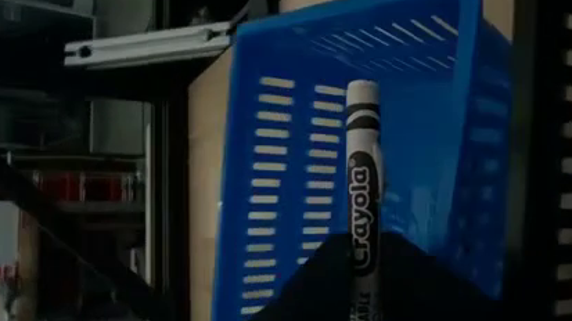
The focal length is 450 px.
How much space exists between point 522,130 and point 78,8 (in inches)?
170.09

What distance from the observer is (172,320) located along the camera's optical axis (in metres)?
0.412

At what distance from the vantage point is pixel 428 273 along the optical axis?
8.0cm

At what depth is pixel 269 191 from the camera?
191mm

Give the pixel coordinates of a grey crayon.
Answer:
(363,220)

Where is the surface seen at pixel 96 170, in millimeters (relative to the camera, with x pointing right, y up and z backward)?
(-1531, -89, -3799)

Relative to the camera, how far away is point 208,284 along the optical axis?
38.6cm

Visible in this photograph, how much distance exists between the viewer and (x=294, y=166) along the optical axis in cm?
19.4

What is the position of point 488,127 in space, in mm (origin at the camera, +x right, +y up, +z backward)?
(44, 7, -95)

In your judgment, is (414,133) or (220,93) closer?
(414,133)

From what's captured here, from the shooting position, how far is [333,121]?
197mm

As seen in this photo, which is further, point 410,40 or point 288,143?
point 288,143

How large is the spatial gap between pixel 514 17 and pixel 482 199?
0.131 ft

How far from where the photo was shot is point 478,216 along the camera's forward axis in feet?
0.322

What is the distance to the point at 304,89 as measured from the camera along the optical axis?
190mm

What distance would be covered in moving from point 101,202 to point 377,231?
307.4cm

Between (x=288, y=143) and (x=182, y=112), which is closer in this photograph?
(x=288, y=143)
